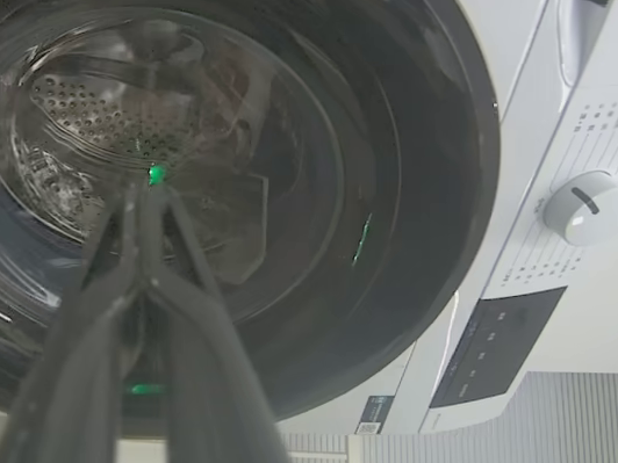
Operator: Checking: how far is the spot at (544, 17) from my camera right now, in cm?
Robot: about 40.2 cm
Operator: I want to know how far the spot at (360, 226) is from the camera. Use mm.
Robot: about 451 mm
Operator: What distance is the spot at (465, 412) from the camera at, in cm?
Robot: about 71.8 cm
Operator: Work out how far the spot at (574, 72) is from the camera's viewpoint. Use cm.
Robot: about 43.9 cm
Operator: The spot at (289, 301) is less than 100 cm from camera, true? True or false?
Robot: true
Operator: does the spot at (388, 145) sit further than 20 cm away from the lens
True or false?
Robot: true
